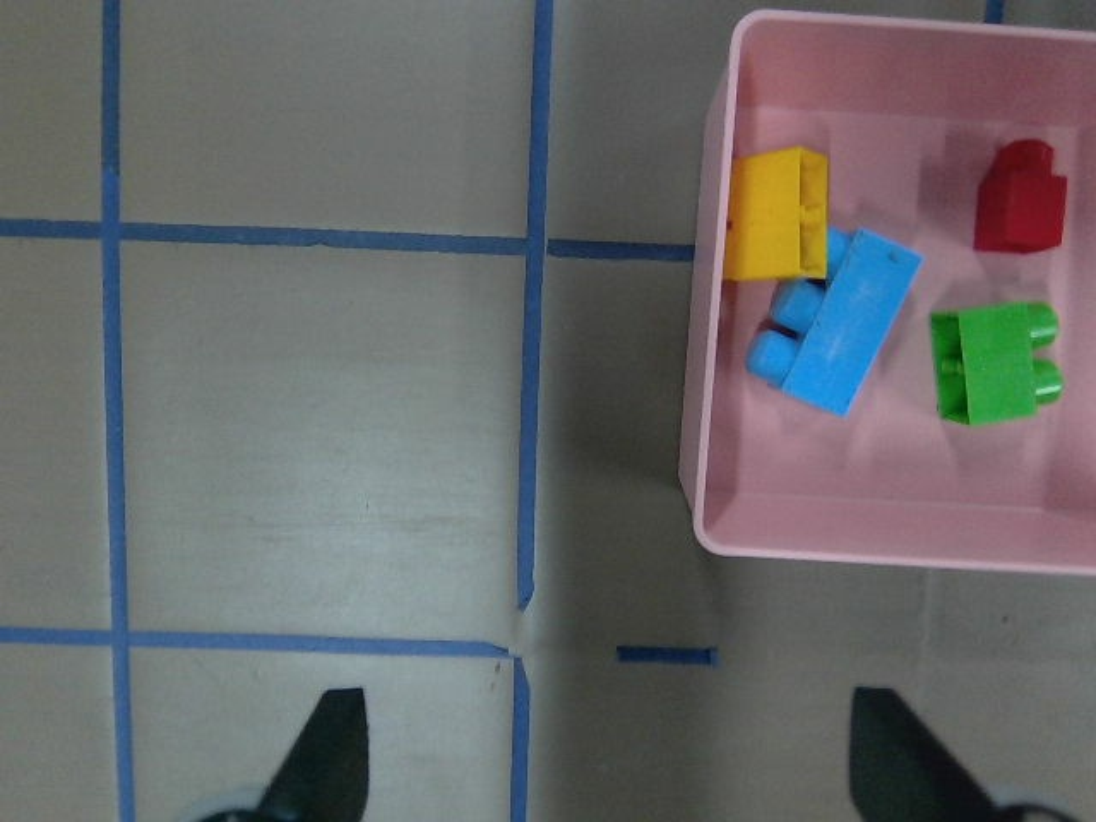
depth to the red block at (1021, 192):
417 mm
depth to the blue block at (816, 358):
428 mm
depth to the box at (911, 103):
431 mm
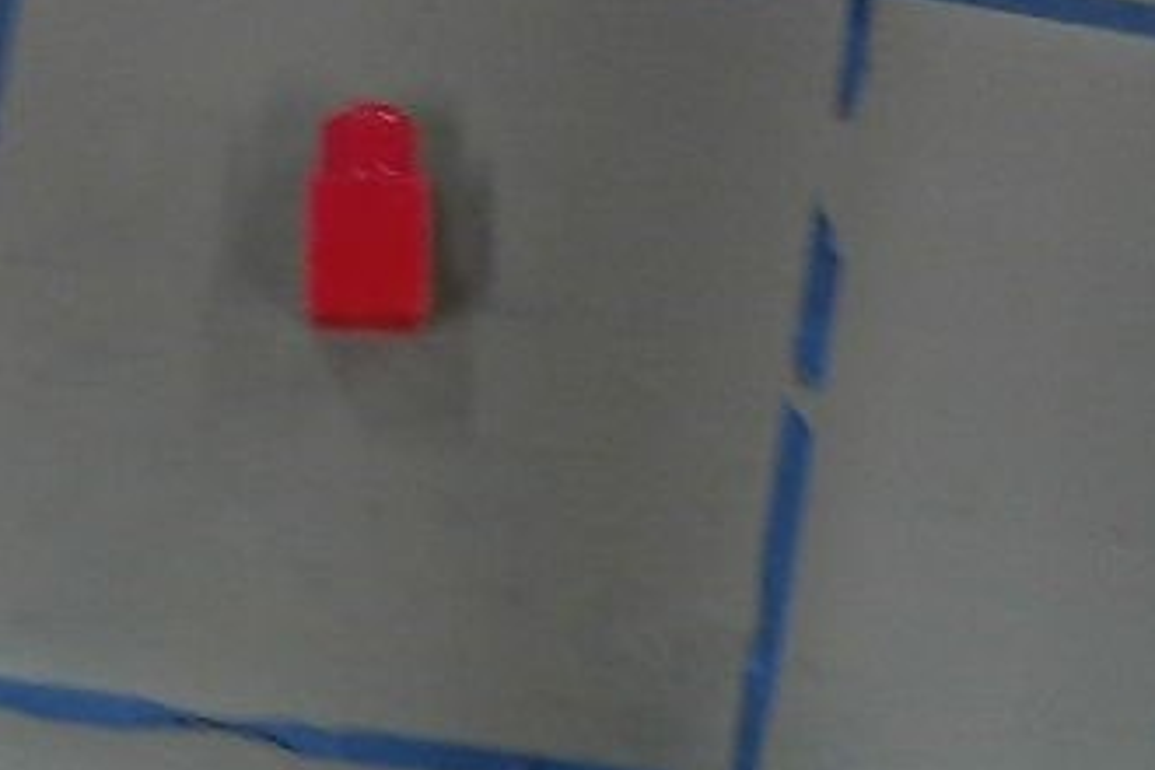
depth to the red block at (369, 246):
418 mm
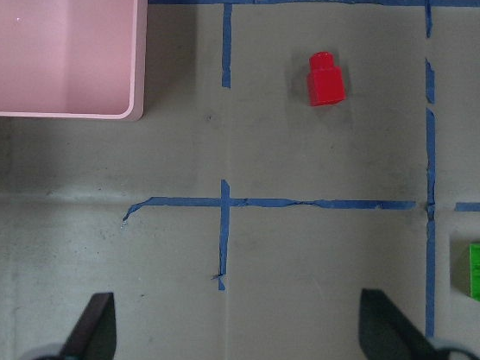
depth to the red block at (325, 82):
438 mm
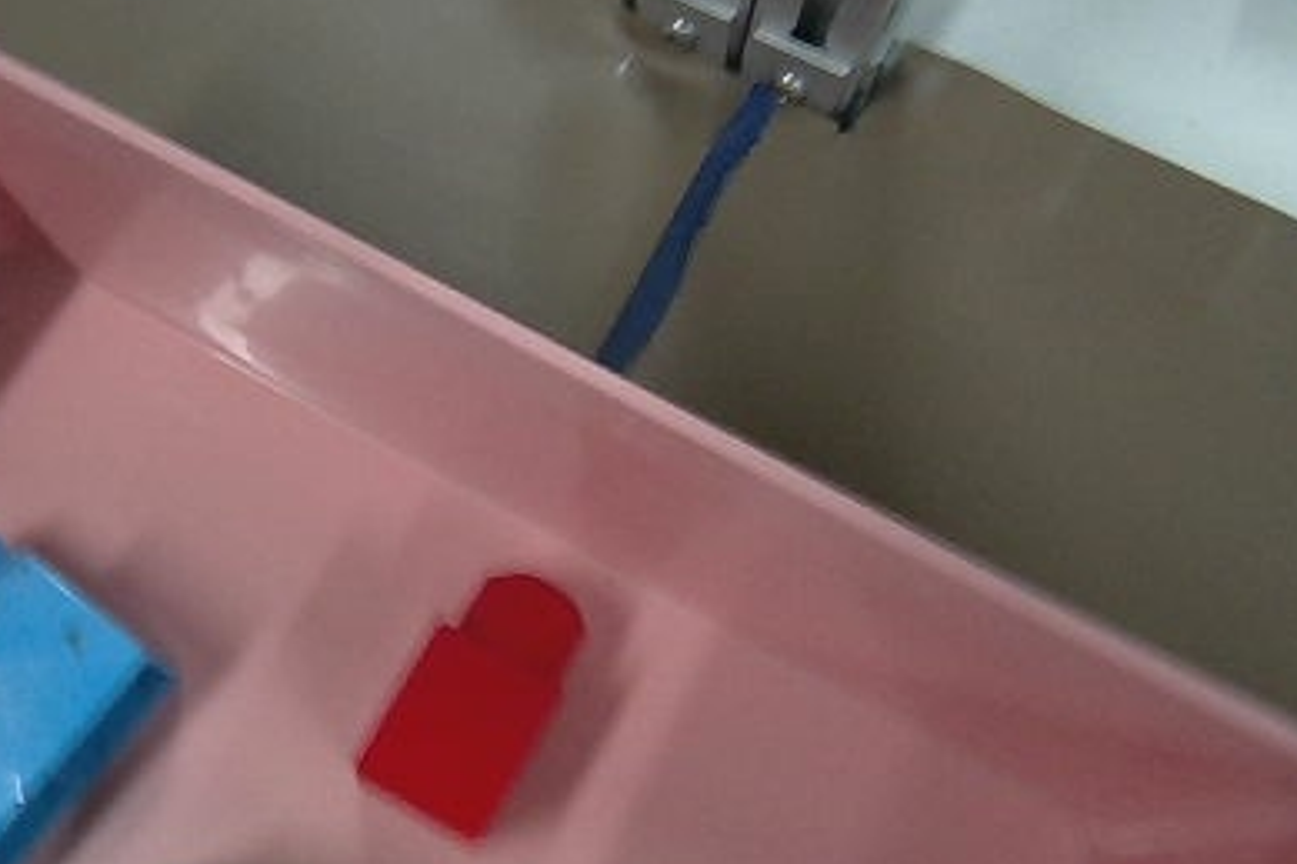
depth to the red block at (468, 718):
324 mm
